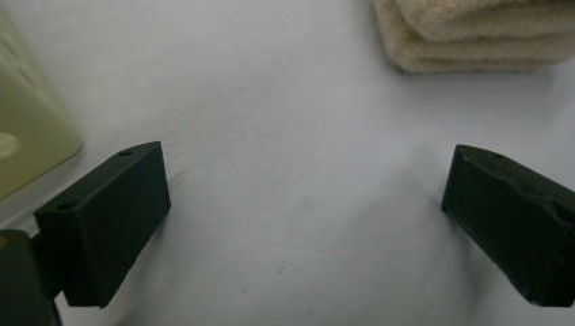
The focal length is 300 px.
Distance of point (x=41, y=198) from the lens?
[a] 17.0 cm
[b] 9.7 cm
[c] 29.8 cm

b

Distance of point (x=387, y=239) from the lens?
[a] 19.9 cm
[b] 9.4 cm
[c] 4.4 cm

b

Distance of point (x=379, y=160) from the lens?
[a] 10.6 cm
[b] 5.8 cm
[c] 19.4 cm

a

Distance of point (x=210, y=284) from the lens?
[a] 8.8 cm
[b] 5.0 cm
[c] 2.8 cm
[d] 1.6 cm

a

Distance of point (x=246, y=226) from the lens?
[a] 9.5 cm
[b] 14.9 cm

a

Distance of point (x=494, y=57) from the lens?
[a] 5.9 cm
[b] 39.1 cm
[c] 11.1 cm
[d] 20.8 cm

c

